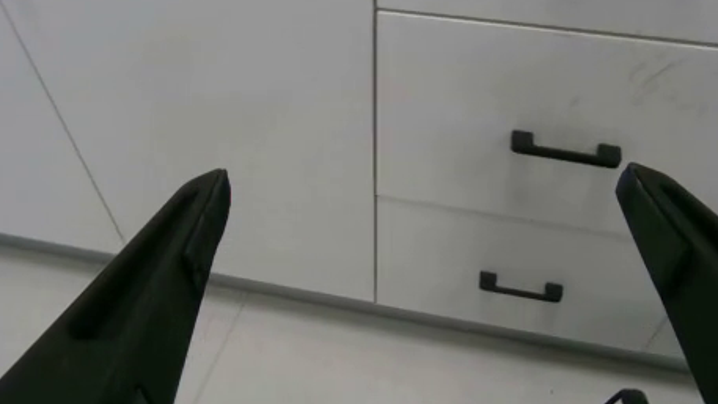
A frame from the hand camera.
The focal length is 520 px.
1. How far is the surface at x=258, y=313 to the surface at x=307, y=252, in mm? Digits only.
210
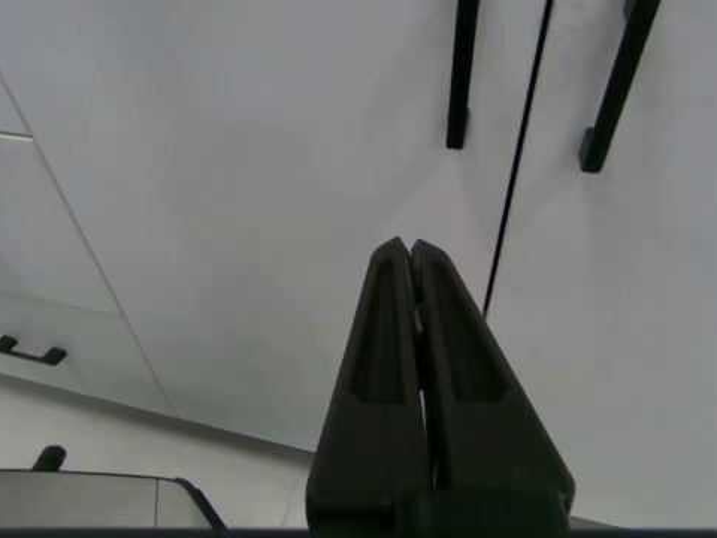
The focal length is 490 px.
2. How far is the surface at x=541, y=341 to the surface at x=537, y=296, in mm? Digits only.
51
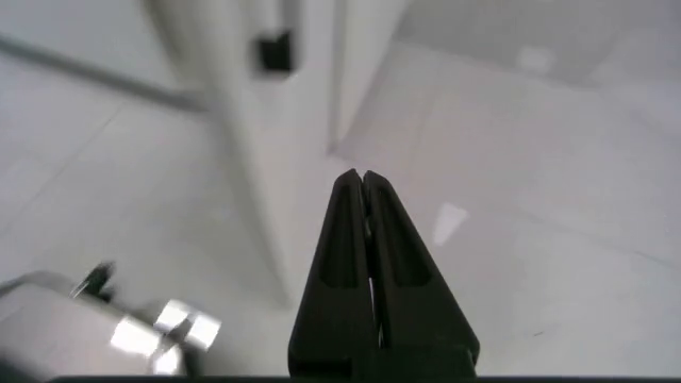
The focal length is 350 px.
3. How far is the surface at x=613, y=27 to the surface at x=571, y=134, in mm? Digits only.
303
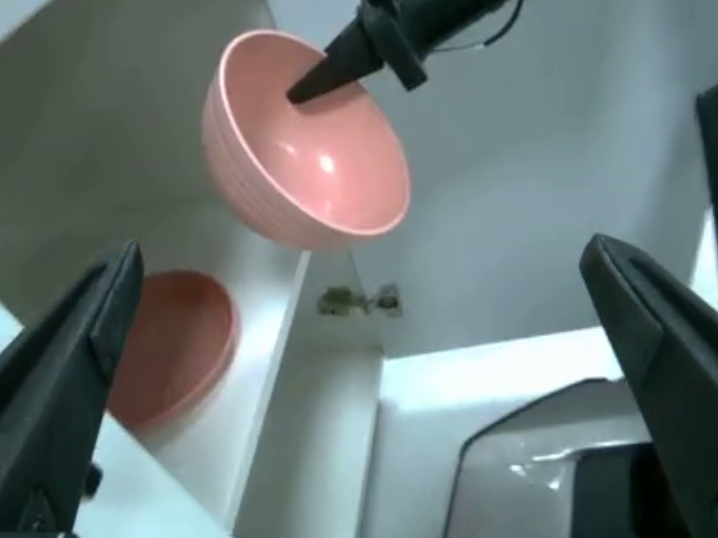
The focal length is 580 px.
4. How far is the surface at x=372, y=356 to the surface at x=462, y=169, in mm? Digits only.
295
